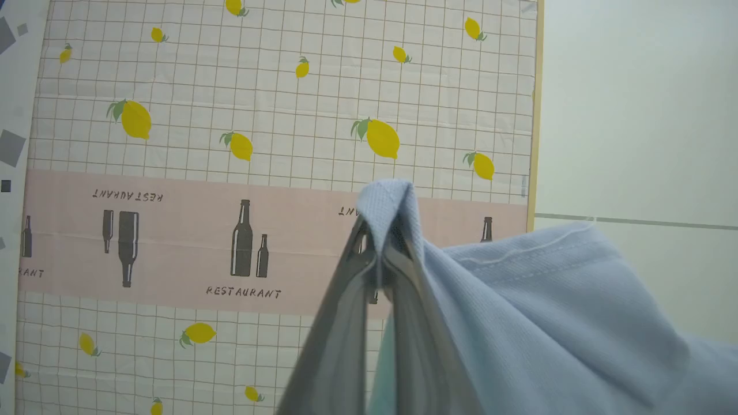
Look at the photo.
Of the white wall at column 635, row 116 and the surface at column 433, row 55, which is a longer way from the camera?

the white wall at column 635, row 116

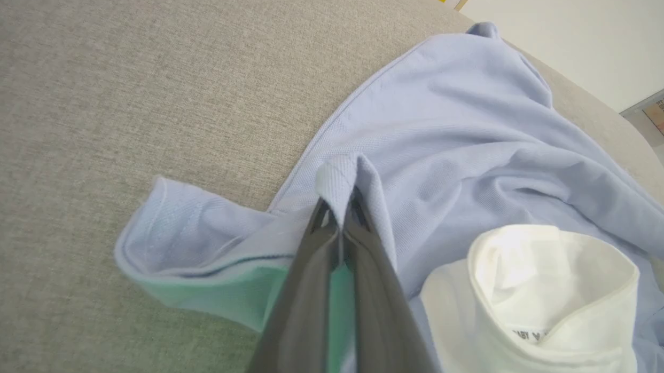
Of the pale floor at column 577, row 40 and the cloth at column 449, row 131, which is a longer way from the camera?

the pale floor

